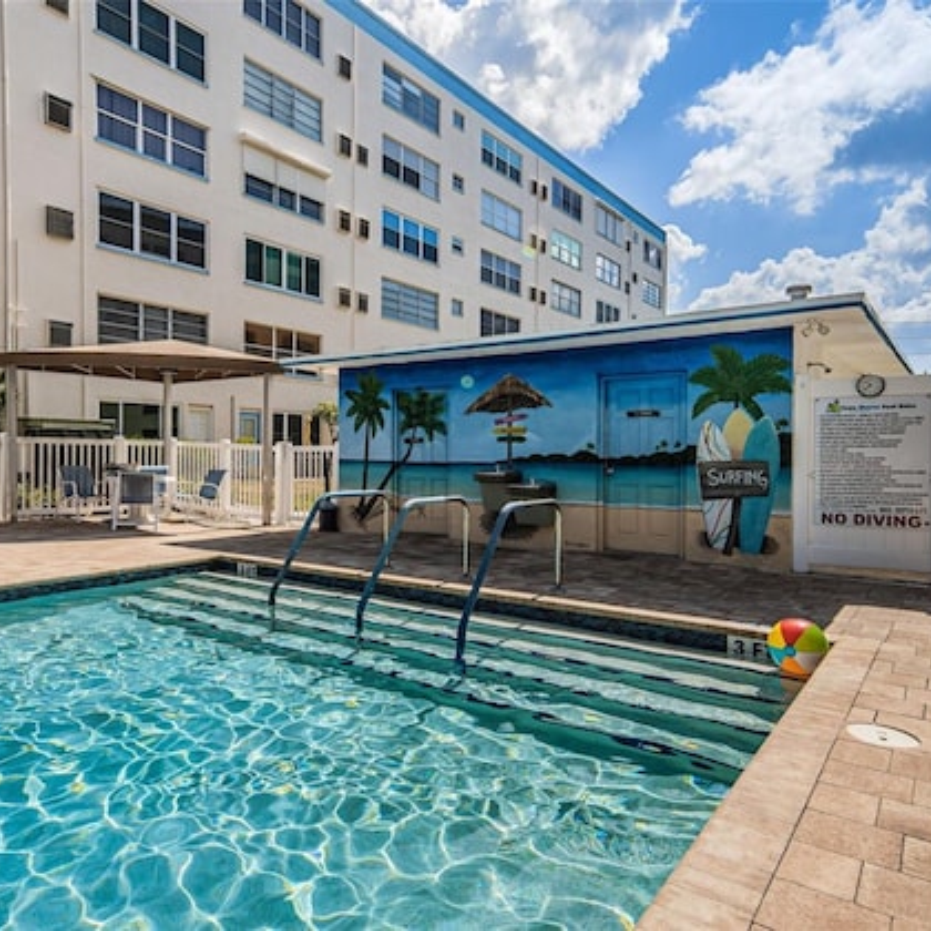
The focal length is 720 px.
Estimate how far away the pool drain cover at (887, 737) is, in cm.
320.5
